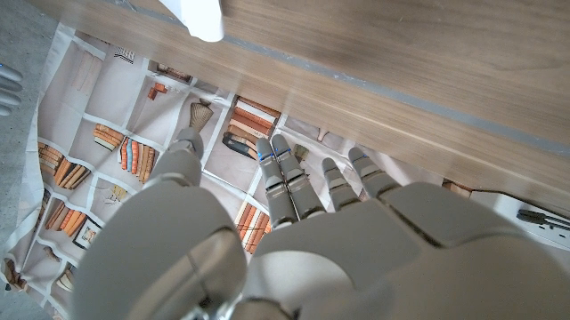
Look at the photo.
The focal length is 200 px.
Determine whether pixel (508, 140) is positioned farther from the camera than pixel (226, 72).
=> No
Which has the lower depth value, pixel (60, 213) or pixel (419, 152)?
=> It's pixel (419, 152).
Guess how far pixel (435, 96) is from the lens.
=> Depth: 200 millimetres.
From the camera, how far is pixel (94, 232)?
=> It's 672 millimetres away.
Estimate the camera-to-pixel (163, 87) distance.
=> Somewhere near 655 millimetres.
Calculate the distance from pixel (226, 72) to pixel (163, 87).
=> About 371 millimetres, straight-line.
